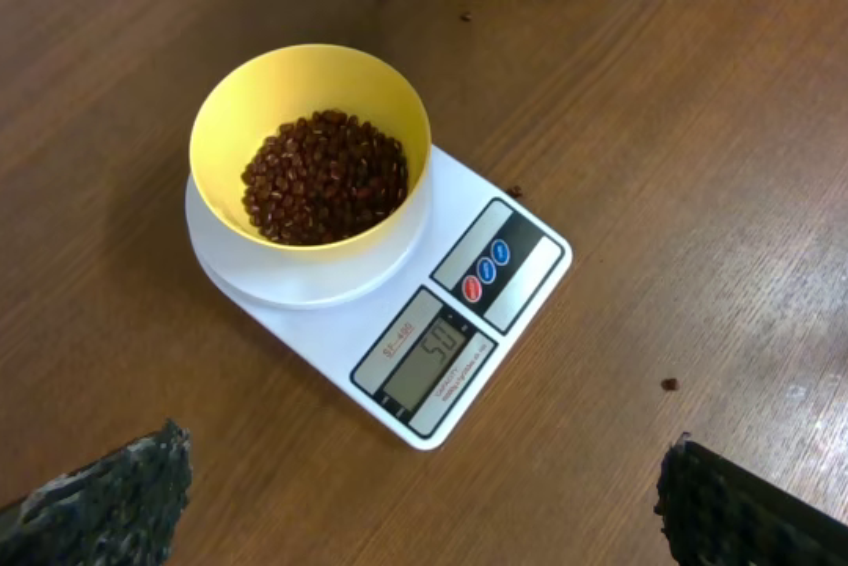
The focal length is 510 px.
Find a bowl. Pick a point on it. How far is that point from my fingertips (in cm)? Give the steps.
Where the fingertips would meet: at (427, 464), depth ≈ 9.5 cm
Bowl: at (228, 117), depth ≈ 27.2 cm
Forward = object depth − fingertip depth = 27.2 − 9.5 = 17.7 cm
Right of the fingertips ≈ -10.9 cm
Down from the fingertips ≈ -12.3 cm
Straight-line distance = √(forward² + right² + down²) = √(17.7² + (-10.9)² + (-12.3)²) = 24.2 cm
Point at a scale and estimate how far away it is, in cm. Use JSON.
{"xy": [547, 236], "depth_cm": 31.3}
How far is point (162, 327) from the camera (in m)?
0.308
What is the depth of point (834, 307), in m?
0.322
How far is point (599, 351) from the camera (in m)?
0.309
